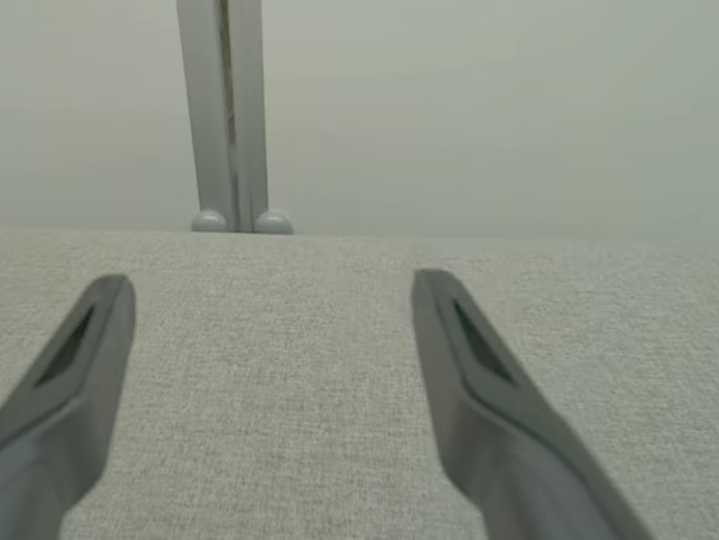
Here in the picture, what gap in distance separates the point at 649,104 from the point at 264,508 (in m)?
0.564

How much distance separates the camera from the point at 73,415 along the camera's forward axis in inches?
3.11

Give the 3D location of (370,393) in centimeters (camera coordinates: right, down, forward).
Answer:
(0.4, 4.9, 28.2)

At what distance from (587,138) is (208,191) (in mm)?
372

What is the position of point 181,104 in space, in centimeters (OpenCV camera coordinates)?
(-17.6, -16.5, 66.5)

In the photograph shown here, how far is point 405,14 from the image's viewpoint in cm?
62.1

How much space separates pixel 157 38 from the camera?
0.632 metres

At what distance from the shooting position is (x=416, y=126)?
26.49 inches

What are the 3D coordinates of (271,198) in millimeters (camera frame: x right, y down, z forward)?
(-92, -75, 717)

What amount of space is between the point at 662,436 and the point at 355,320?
0.129 metres

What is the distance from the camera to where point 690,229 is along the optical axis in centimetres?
71.9

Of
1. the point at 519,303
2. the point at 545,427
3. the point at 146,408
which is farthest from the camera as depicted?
the point at 519,303

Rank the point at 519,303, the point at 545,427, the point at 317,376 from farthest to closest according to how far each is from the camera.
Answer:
the point at 519,303 > the point at 317,376 > the point at 545,427

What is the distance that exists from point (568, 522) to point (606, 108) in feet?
2.121

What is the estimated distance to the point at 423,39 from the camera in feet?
2.073

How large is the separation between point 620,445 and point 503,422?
0.206 metres

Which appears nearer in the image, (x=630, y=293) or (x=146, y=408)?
(x=146, y=408)

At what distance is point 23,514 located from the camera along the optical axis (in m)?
0.068

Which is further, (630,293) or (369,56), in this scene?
(369,56)

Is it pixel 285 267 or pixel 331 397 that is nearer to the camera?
pixel 331 397

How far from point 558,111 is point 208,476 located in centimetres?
53.0

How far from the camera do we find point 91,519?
8.69 inches

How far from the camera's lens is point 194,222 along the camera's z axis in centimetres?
72.6
